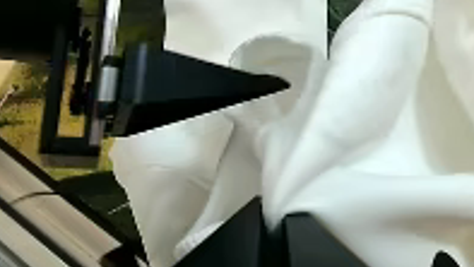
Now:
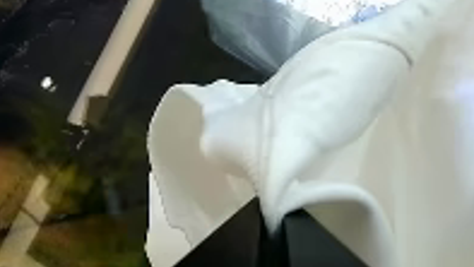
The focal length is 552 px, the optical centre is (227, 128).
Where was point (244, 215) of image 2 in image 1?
on the gripper
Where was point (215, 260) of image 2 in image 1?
on the gripper
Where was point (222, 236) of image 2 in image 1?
on the gripper
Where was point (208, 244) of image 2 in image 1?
on the gripper
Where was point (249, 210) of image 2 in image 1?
on the gripper
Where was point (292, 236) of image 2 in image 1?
on the gripper
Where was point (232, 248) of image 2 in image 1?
on the gripper
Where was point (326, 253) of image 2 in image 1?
on the gripper
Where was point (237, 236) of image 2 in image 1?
on the gripper
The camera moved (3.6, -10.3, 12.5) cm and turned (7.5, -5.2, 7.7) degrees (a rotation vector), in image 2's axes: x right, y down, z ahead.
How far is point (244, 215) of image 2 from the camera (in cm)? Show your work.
Match in image 1: it moves with the camera, so can't triangulate
Estimated depth: about 14.7 cm
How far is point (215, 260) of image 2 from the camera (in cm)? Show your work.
Match in image 1: it moves with the camera, so can't triangulate
Estimated depth: about 11.9 cm
